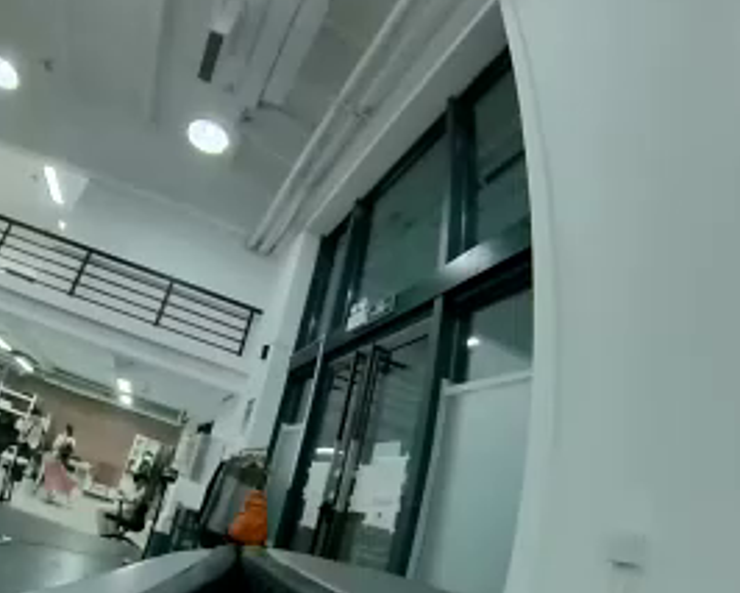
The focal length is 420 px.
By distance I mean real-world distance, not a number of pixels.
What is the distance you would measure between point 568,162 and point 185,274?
5.093 m

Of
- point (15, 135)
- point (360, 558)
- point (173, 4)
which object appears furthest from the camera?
point (15, 135)

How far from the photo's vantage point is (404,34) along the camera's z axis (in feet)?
11.257

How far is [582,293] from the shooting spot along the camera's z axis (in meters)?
1.477

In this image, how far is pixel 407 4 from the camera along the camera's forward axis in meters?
3.124

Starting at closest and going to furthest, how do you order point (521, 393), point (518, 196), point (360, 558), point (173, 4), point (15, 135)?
point (521, 393)
point (360, 558)
point (518, 196)
point (173, 4)
point (15, 135)

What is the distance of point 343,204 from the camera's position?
197.09 inches

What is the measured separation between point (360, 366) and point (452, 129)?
2005 mm

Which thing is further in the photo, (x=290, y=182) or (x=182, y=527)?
(x=290, y=182)

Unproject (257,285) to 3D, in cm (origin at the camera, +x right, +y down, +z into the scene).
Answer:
(-163.5, -18.5, 603.8)

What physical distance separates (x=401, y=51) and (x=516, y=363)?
2.849 metres

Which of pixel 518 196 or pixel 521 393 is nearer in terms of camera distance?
pixel 521 393

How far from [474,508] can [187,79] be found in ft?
17.345

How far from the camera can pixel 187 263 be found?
18.417ft

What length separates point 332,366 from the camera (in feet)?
12.700

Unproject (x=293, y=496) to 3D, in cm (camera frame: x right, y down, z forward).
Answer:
(-59.3, 171.5, 331.0)

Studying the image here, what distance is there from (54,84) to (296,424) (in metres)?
5.709

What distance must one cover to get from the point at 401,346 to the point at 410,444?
0.751m

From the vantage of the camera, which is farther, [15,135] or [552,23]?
[15,135]

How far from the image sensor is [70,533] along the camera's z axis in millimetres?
3372

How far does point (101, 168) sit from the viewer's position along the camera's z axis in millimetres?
5167

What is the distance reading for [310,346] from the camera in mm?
4381

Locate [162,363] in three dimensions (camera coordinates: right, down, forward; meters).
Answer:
(-2.615, 0.834, 4.843)
